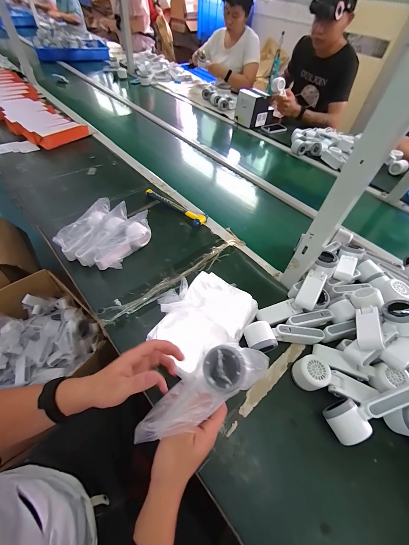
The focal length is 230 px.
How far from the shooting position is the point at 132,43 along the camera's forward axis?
2062 millimetres

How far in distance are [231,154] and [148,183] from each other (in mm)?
1191

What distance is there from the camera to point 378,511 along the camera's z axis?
0.341 meters

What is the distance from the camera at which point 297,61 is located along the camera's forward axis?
1384mm

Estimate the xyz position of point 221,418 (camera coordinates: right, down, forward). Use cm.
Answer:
(2.3, 20.0, 31.3)

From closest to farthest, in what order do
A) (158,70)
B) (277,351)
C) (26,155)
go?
(277,351) → (26,155) → (158,70)

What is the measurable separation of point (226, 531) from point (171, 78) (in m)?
2.265

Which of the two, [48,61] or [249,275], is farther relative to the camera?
[48,61]

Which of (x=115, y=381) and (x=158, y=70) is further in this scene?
(x=158, y=70)

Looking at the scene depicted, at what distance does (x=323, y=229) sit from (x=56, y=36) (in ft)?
8.488

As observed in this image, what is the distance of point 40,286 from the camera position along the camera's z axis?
95.4 centimetres

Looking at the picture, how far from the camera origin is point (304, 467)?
0.375m

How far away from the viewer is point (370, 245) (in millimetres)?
728

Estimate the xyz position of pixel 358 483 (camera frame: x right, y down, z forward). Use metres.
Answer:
(0.245, 0.336, 0.363)

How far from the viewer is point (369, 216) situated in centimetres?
95.8

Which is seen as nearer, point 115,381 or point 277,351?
point 115,381

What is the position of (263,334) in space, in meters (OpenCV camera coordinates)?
(0.119, 0.124, 0.457)

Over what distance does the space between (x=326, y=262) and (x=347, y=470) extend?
0.386m

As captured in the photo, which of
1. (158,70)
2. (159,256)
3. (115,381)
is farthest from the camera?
(158,70)

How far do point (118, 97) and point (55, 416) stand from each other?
1.707m

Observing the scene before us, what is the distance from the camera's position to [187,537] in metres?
0.454

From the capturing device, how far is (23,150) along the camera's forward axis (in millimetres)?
951

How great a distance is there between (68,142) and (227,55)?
1348 mm
